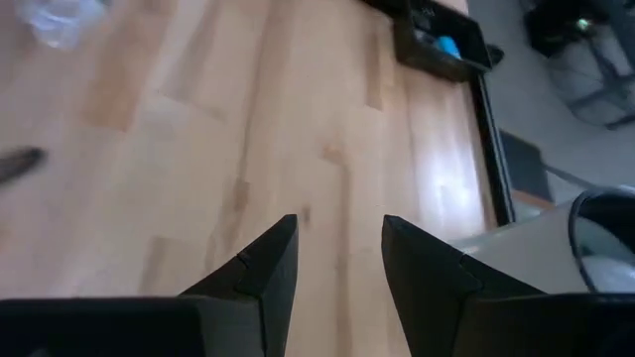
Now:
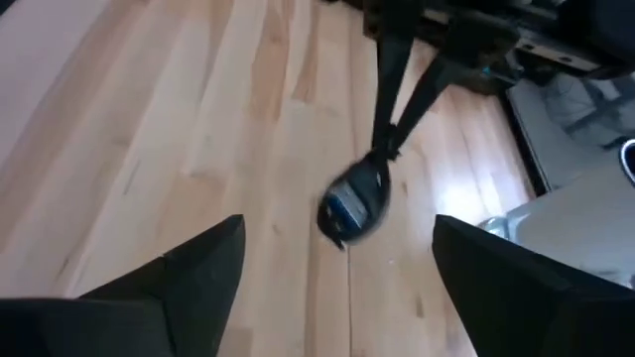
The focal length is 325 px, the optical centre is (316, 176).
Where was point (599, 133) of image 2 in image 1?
[605, 110]
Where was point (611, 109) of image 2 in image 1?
[620, 85]
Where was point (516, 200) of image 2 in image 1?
[467, 226]
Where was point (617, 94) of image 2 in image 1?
[629, 69]
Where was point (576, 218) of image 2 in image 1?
hidden
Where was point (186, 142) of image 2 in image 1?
out of view
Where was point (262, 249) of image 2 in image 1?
hidden
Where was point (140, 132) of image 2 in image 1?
out of view
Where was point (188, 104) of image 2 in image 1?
out of view
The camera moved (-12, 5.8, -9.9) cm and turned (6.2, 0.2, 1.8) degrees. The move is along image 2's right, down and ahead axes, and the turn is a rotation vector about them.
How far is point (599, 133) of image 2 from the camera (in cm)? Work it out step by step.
Same point in image 1: (605, 110)
Lens distortion: small
With the camera's turn undone = (605, 110) rotated by (-6.2, -0.2, -1.8) degrees = (596, 137)
Shift in y = 137 − 133 = 4 px, too small to triangulate
Depth by eye ≈ 296.7 cm
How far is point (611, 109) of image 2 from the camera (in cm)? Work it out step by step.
Same point in image 1: (620, 85)
Lens distortion: small
With the camera's turn undone = (620, 85) rotated by (-6.2, -0.2, -1.8) degrees = (608, 113)
Shift in y = 113 − 109 = 4 px, too small to triangulate
Depth by eye ≈ 267.3 cm
